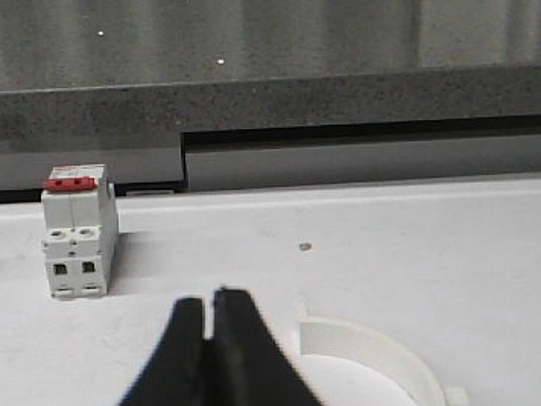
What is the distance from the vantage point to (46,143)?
0.569 metres

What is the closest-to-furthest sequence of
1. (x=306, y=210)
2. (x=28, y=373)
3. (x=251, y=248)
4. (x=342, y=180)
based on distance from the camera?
1. (x=28, y=373)
2. (x=251, y=248)
3. (x=306, y=210)
4. (x=342, y=180)

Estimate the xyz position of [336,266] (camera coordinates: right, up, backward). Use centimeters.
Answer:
(4.3, -4.2, -50.4)

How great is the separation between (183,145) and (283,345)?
212mm

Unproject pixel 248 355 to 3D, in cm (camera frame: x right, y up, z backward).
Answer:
(-0.3, -1.9, -9.4)

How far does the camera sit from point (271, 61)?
590mm

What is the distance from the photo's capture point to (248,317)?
10.5 cm

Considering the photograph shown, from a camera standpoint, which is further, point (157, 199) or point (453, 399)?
point (157, 199)

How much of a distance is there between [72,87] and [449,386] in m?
0.331

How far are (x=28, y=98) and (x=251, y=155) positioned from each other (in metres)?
0.179

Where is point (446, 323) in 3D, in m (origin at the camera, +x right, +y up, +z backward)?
(0.100, -0.068, -0.450)

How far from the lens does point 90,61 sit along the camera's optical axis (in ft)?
1.966

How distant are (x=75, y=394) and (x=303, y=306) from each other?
0.471 ft

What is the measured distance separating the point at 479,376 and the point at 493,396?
0.015 metres

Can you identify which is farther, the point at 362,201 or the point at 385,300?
the point at 362,201

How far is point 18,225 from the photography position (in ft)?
1.850

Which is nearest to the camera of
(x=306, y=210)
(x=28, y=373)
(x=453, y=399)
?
(x=453, y=399)

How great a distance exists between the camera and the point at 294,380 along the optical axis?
89mm

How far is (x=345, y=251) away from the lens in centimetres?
52.1

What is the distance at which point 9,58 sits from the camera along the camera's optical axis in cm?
61.4

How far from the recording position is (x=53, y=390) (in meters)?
0.403

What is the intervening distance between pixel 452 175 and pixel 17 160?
1.140 feet

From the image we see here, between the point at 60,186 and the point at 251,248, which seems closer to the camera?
the point at 60,186
